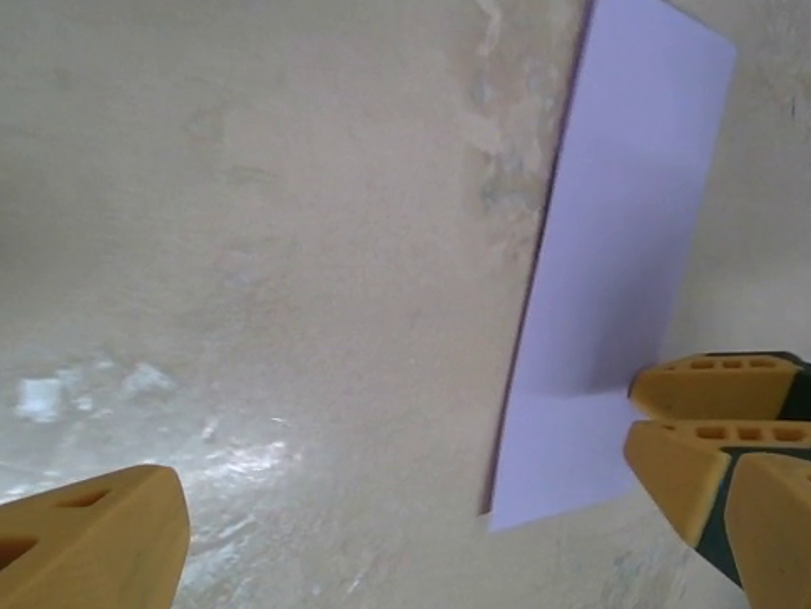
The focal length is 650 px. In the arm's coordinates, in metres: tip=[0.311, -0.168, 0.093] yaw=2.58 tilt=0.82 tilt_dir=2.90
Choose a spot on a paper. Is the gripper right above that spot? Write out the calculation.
Paper: at (654, 67)
Where the gripper would land: (207, 345)
Error right in the picture ≈ 0.183 m
Error up in the picture ≈ 0.067 m
Picture right, in the arm's axes = (cos(yaw), sin(yaw)) = (cos(2.58), sin(2.58)) = (-0.846, 0.533)
Picture up, in the arm's axes = (-sin(yaw), cos(yaw)) = (-0.533, -0.846)
Move = error right × picture right + error up × picture up = 0.183 × (-0.846, 0.533) + 0.067 × (-0.533, -0.846) = (-0.191, 0.041) m
Target = tip + move = (0.311, -0.168) + (-0.191, 0.041) = (0.120, -0.127) m
Length of the move = √((-0.191)² + 0.041²) = 0.195 m
Lined up (within 0.02 m)? 0.195 ≥ 0.02, so no
